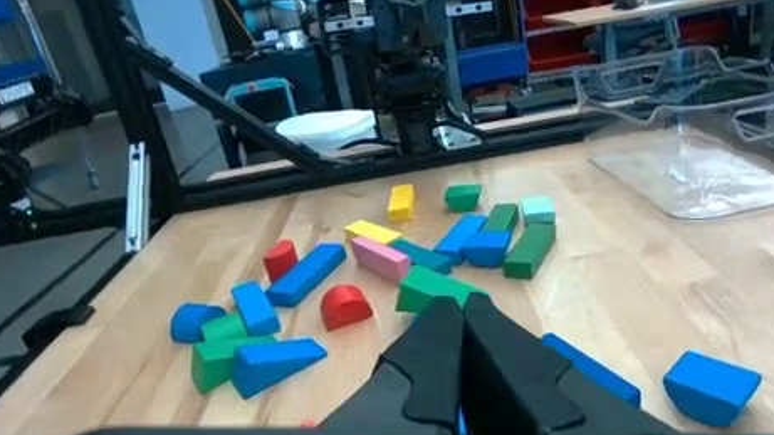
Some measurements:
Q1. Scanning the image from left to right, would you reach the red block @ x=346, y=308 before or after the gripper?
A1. before

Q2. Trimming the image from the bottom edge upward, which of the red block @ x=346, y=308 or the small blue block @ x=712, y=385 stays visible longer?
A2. the red block

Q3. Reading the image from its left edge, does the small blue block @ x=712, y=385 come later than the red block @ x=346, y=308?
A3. yes

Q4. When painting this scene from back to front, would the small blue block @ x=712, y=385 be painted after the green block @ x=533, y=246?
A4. yes

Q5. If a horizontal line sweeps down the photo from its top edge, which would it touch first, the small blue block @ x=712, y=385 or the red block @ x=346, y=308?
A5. the red block

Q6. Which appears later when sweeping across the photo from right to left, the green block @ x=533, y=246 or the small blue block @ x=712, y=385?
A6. the green block

